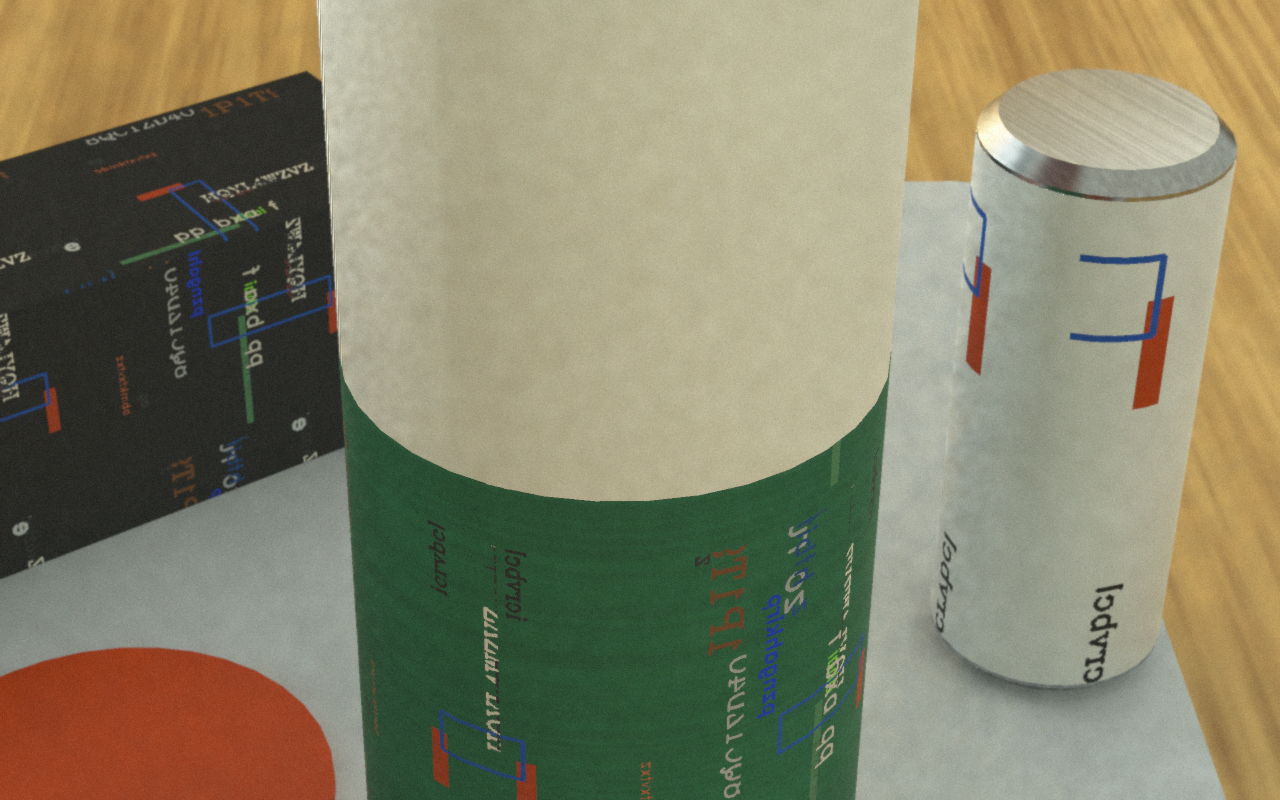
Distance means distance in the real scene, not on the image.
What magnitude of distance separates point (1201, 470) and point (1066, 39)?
25.5cm

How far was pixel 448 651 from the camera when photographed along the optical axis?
39.2cm

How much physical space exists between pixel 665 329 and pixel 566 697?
0.069m

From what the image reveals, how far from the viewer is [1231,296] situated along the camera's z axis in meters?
0.718

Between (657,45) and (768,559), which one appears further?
(768,559)

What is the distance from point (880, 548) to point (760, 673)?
22.6cm

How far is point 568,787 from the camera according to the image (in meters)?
0.398

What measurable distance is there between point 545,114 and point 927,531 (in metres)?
0.308

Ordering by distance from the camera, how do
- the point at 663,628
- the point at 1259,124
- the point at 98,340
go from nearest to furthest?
1. the point at 663,628
2. the point at 98,340
3. the point at 1259,124

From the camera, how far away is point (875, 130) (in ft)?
1.162

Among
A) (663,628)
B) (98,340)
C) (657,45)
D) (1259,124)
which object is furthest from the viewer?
(1259,124)

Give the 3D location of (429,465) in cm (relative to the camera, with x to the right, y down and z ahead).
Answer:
(-3.1, 1.0, 37.4)

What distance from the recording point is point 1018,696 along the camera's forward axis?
569mm

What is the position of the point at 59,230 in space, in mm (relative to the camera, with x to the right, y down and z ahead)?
(-137, -40, 595)

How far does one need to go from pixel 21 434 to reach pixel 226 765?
0.099 m

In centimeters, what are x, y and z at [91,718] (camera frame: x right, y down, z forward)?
(-12.1, 7.0, 55.3)

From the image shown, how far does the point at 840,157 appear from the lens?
1.146 feet

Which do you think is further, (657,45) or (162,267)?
(162,267)

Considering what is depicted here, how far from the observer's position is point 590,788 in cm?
39.7

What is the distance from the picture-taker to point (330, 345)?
0.628 m

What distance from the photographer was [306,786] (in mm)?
535

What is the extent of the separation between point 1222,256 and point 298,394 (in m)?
0.281

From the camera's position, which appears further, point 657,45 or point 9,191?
point 9,191
